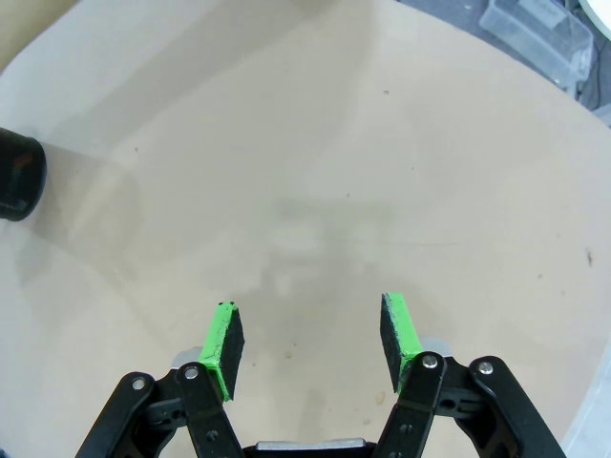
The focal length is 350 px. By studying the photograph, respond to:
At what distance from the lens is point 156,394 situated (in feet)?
0.288

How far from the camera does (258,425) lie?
0.792 feet

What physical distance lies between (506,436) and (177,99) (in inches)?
10.93

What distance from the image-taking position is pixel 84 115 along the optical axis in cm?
24.0

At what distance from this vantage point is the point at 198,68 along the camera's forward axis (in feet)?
0.789

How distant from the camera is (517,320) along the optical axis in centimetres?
24.3

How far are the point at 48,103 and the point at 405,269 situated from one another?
34.3 cm

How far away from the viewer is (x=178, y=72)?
0.789ft

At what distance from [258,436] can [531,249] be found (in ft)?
0.878

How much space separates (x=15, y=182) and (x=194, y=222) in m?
0.162

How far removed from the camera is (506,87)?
24.2cm

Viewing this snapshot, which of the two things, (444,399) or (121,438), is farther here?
(444,399)

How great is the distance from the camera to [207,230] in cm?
24.0

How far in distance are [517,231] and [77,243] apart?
356mm

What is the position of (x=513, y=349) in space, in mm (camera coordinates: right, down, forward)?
(173, 96, 243)

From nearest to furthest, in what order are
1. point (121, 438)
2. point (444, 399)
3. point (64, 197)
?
point (121, 438), point (444, 399), point (64, 197)

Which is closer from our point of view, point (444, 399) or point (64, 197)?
point (444, 399)

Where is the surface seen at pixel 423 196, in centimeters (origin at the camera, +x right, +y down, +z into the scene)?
(8.6, -2.9, 24.2)

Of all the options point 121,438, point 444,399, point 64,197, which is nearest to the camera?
point 121,438

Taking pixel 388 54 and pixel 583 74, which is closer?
pixel 388 54

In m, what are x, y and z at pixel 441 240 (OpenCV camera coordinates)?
(0.100, 0.004, 0.242)

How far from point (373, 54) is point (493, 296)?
211mm

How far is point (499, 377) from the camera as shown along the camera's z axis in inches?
3.29
